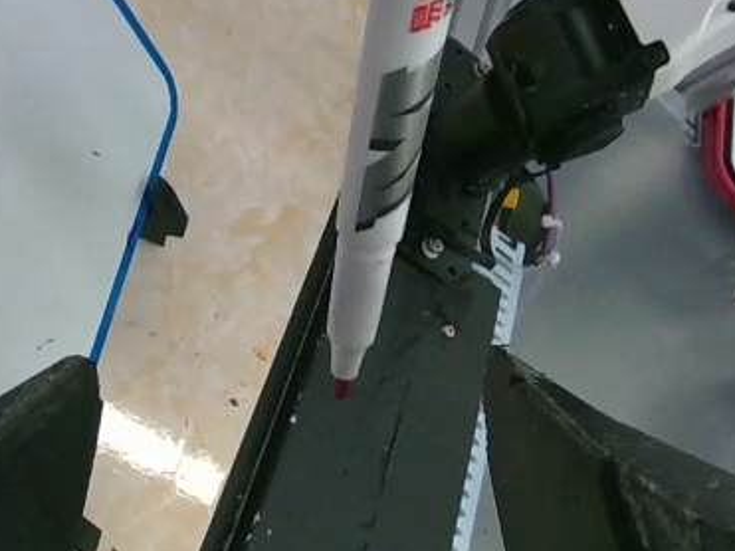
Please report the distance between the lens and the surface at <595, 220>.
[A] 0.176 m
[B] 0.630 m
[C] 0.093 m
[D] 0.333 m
B

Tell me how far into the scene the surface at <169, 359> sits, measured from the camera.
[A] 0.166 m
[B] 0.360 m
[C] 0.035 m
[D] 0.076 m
B

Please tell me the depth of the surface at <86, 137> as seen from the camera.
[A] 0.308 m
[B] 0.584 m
A

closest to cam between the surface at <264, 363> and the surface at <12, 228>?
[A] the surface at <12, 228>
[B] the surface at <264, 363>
A

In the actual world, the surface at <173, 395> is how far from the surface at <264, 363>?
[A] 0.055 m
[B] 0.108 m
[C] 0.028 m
A

